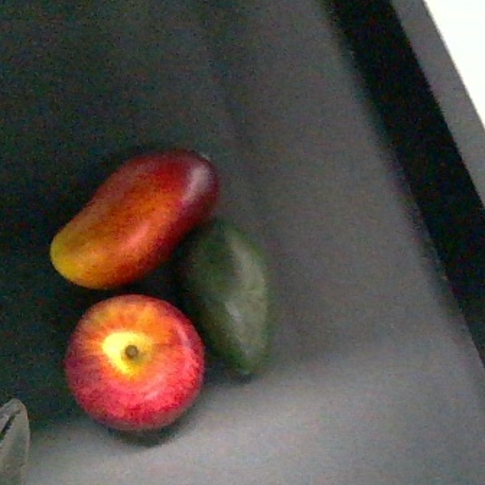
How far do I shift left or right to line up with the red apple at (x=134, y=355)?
Left by 4.9 cm.

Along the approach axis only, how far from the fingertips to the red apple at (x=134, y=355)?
Around 15.8 cm.

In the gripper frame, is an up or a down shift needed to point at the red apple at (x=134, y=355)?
Down.

